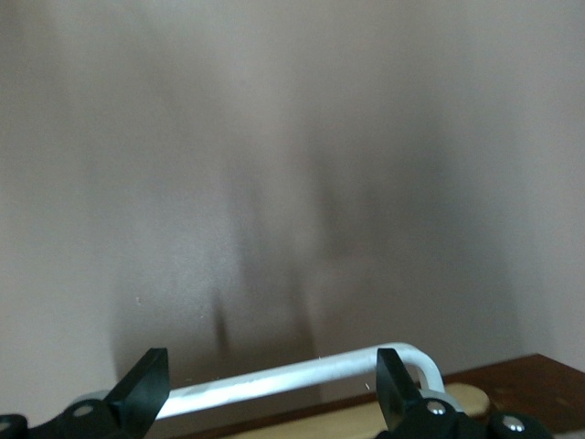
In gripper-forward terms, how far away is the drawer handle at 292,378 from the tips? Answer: 0.5 inches
